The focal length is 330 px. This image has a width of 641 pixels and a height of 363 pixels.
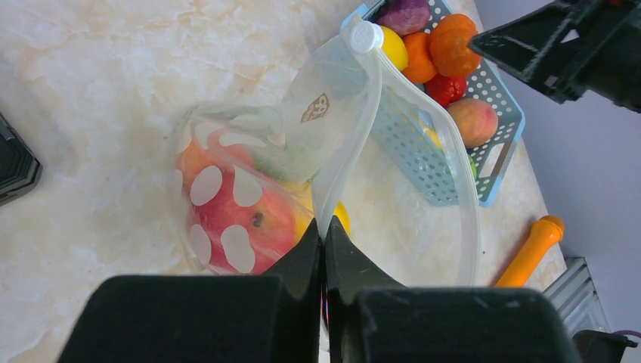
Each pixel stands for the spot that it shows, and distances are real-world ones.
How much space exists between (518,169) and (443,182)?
0.285 m

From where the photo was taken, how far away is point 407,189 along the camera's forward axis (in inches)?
18.68

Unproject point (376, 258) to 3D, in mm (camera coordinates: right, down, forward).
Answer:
(65, 99, 423)

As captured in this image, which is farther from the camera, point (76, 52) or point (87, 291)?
point (76, 52)

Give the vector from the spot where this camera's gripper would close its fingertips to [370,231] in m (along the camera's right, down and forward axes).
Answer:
(0.058, 0.045, 0.278)

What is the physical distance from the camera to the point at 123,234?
290 millimetres

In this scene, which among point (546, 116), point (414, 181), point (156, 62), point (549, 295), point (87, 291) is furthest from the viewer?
point (546, 116)

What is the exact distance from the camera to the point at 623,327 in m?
0.658

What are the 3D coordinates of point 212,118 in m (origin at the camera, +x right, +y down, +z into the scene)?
(-0.117, -0.065, 0.336)

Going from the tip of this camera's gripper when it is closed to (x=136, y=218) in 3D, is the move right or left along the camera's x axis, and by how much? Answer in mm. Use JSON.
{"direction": "left", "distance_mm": 174}

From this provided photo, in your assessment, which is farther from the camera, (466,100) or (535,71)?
(466,100)

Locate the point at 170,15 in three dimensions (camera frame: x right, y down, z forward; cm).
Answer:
(-16.8, -18.0, 35.0)

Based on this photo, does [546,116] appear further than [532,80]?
Yes

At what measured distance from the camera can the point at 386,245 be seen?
436 mm

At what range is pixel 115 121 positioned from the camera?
0.999ft

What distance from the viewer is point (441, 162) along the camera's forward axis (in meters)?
0.421

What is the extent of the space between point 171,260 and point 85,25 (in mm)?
238

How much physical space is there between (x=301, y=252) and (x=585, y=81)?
33.9 cm

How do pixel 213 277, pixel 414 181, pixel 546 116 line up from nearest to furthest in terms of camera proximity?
pixel 213 277 < pixel 414 181 < pixel 546 116

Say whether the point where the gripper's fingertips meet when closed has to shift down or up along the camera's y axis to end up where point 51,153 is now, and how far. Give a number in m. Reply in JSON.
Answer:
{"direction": "up", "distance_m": 0.044}

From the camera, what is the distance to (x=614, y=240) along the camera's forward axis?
0.634m

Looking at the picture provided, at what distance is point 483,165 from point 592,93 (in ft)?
1.040

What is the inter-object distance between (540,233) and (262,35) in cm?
56.4

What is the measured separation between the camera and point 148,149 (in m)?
0.314

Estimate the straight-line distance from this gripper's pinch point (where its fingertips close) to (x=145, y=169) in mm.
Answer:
237

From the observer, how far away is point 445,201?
0.483m

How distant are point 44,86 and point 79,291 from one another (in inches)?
7.07
